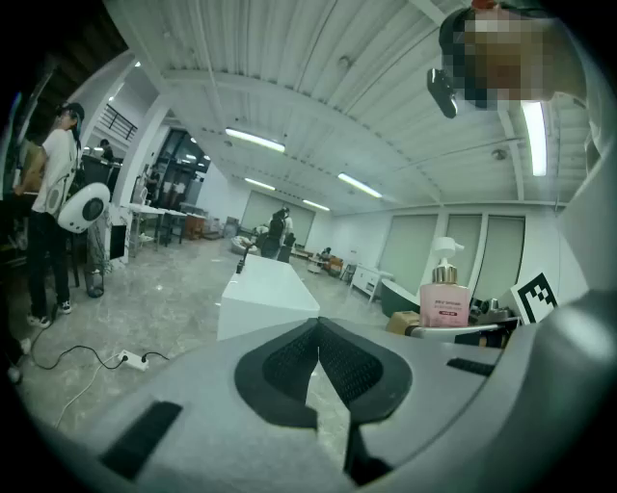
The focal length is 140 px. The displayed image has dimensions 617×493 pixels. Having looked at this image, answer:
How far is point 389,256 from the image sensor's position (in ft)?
13.04

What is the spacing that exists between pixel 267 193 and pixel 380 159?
18.670 ft

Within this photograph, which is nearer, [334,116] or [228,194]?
[334,116]

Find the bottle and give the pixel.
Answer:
(443, 307)

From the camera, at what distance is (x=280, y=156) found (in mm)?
3357

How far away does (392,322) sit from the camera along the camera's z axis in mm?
1772

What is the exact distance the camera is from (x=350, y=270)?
4927 millimetres

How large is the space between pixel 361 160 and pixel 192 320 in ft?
11.81

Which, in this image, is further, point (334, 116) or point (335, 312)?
point (335, 312)

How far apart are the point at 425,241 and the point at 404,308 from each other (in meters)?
1.75

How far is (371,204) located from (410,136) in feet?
10.21

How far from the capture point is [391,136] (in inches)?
68.76

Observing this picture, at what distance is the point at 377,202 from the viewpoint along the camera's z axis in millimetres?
4324

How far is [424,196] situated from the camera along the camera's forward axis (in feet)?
9.46

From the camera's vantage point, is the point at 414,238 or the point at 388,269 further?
the point at 388,269

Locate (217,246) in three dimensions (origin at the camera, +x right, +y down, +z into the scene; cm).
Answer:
(-312.1, -4.2, 424.3)

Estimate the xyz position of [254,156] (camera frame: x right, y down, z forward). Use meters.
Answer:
(-1.731, -2.649, 3.674)

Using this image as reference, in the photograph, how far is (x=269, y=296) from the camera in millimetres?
1078
